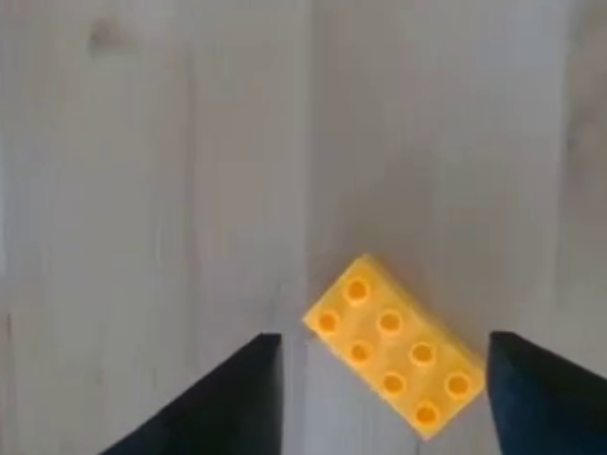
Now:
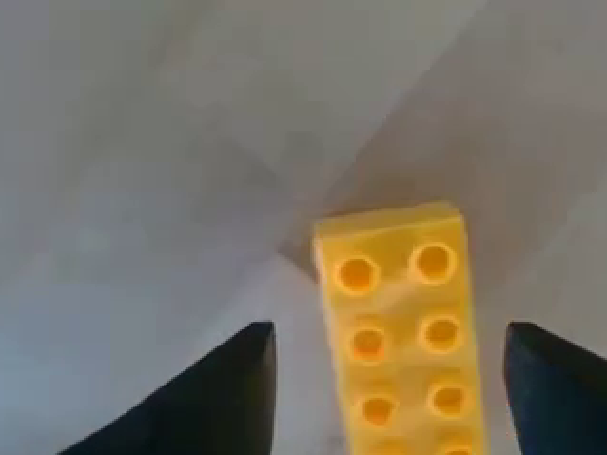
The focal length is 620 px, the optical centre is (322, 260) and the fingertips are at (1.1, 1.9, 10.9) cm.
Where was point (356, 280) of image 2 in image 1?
[330, 325]
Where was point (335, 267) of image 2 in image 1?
[316, 323]
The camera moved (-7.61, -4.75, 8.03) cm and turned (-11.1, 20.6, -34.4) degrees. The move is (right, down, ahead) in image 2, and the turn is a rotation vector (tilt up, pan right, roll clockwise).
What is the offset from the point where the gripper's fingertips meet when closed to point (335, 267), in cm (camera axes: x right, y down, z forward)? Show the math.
In image 1: (316, 323)
Lens distortion: small
Without the rotation = (316, 323) rotated by (11.1, -20.6, 34.4) degrees = (94, 124)
Disparity in x = 94 - 335 = -241 px
Pixels from centre = 94 - 322 = -228 px
Depth = (focal length * move right - pixels from centre * move ahead) / disparity = (620 * (-7.61) - (-228) * 8.03) / (-241) = (-4718.2 - (-1830.84)) / (-241) = -2887.36 / (-241) = 12.0 cm
Right of the camera = (x - centre x) * depth / focal length = (335 - 322) * 12.0 / 620 = 0.3 cm
Down from the camera = (y - centre y) * depth / focal length = (267 - 260) * 12.0 / 620 = 0.1 cm
Offset = (right, down, depth) - fingertips = (0.3, 0.1, 12.0) - (1.1, 1.9, 10.9) = (-0.8, -1.8, 1.1) cm
Between the fingers? no
